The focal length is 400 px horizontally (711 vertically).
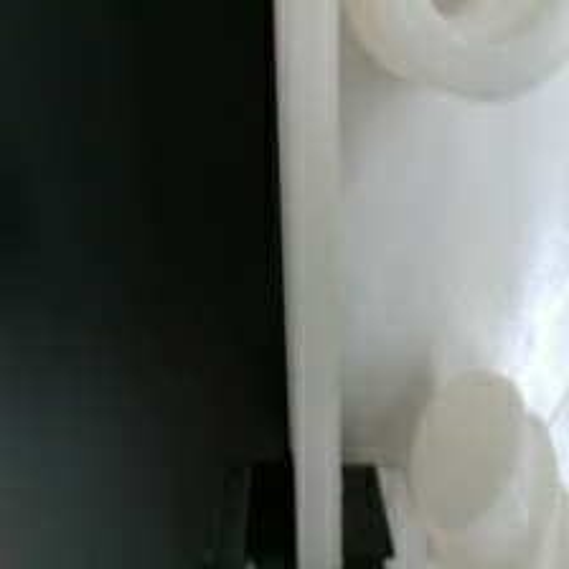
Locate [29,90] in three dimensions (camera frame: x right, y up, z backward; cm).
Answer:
(-5.0, 2.1, -7.8)

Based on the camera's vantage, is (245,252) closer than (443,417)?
Yes

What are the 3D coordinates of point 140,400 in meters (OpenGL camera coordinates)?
(-0.033, -0.015, -0.090)

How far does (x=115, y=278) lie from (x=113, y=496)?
2.9cm

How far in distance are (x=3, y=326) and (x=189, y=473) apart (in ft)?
0.140

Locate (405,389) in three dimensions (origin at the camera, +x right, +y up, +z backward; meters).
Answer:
(0.032, -0.017, -0.111)

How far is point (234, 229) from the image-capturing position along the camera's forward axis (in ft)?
0.286

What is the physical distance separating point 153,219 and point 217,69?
0.87 inches

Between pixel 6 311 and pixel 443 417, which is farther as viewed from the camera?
pixel 443 417

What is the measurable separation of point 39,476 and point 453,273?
0.341 ft

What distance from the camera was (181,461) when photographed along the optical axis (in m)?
0.094

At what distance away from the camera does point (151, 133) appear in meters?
0.082

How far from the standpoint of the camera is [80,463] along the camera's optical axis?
0.297ft

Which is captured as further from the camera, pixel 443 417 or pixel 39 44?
pixel 443 417

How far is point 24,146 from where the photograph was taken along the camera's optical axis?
0.079m

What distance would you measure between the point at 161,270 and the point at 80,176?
19mm

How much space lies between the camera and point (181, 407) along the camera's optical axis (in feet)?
0.301

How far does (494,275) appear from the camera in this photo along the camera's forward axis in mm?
108

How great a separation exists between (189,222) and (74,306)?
2.6cm

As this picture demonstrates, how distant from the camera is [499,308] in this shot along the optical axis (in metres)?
0.109

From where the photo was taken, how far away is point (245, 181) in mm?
86
